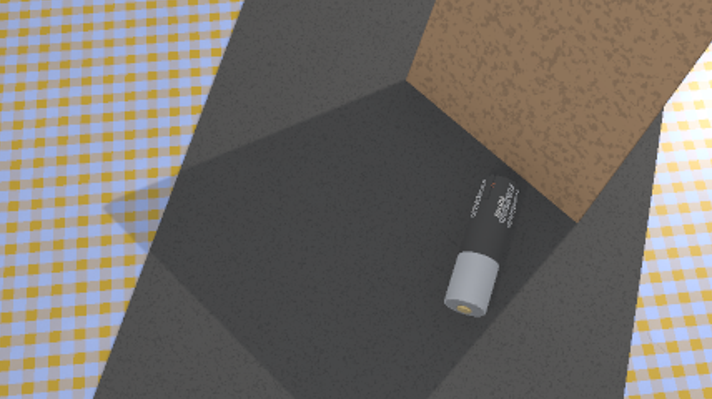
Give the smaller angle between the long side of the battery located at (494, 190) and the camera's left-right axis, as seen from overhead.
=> 71°.
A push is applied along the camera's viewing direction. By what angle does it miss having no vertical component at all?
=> 67°.
